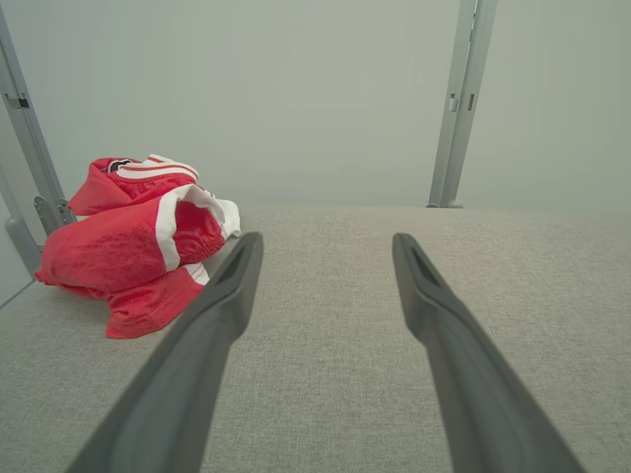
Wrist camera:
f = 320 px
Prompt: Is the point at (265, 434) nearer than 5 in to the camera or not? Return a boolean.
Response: False

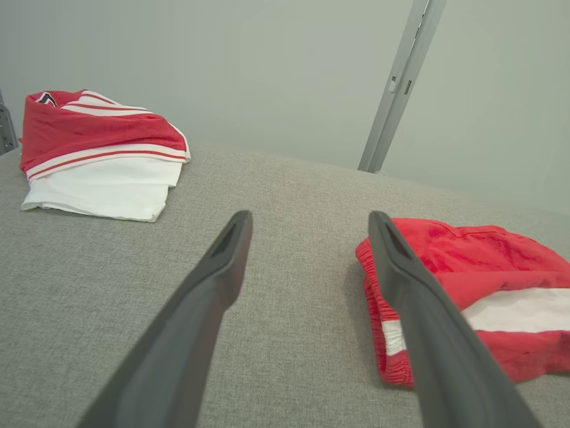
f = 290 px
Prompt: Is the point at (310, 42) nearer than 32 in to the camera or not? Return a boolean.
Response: True

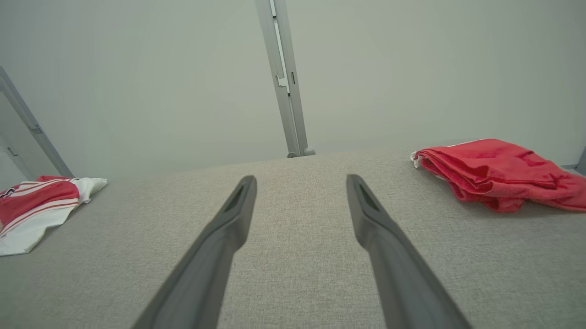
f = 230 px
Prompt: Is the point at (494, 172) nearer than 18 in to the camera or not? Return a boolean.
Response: True

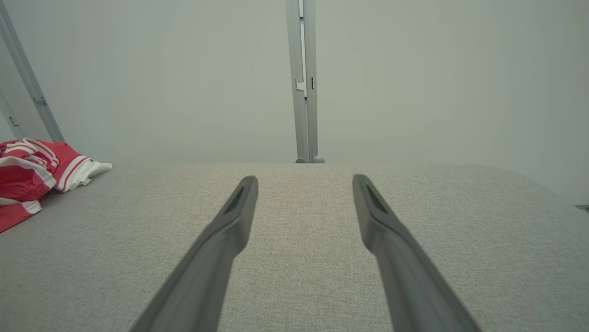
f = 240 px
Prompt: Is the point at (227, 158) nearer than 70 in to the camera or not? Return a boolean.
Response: True

